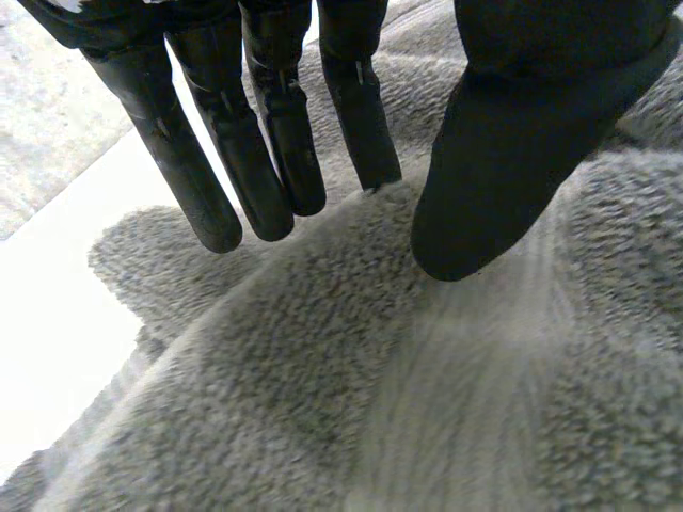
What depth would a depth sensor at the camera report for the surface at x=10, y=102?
~49 cm.

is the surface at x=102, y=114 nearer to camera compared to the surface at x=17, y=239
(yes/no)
No.

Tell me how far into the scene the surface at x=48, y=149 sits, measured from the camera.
~52 cm.

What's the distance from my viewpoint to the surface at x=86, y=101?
~55 cm.

